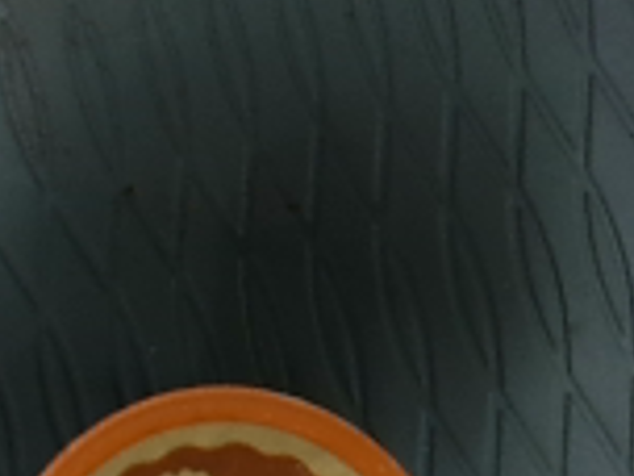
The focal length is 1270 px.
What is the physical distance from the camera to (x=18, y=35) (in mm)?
184

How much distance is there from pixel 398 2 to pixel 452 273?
0.04 meters

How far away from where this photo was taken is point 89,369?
183 mm

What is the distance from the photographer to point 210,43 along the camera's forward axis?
0.18 meters

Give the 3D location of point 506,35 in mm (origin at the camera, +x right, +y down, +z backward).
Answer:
(27, -29, -182)

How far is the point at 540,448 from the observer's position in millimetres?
181

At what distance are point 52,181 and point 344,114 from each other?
0.139ft

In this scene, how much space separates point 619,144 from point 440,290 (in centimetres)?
3.3

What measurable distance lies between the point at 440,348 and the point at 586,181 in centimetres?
3.2

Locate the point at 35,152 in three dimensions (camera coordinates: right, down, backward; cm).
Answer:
(-4.0, -1.2, -18.4)

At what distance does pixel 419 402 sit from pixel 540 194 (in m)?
0.04

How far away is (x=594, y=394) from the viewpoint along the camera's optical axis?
181 millimetres

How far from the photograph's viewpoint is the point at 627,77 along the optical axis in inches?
7.15

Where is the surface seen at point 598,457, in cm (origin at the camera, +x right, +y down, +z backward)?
(4.0, 3.1, -18.0)

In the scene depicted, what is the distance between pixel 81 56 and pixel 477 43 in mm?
56

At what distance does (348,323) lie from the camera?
0.598 feet

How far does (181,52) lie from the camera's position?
0.18m

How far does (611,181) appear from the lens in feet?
0.59
